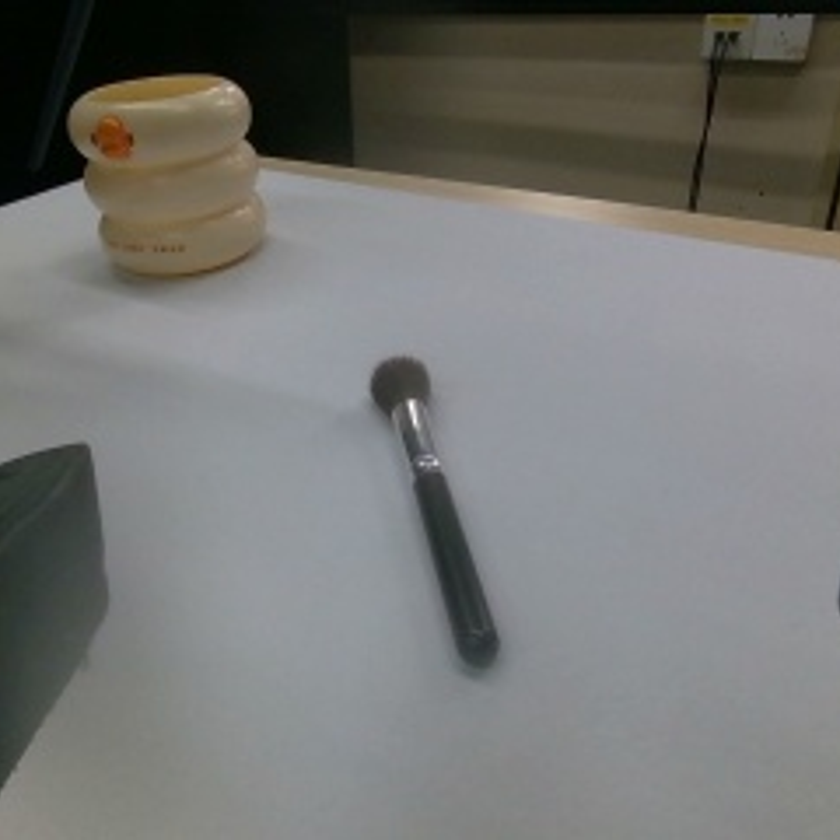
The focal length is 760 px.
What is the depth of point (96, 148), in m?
0.411
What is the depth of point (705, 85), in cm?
138.7
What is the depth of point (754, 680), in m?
0.194
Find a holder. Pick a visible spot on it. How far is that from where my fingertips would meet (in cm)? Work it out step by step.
Where the fingertips would meet: at (461, 463), depth ≈ 11.2 cm
Holder: at (173, 173), depth ≈ 42.0 cm
Forward = object depth − fingertip depth = 42.0 − 11.2 = 30.8 cm
Right of the fingertips ≈ -13.5 cm
Down from the fingertips ≈ -14.2 cm
Straight-line distance = √(forward² + right² + down²) = √(30.8² + (-13.5)² + (-14.2)²) = 36.5 cm
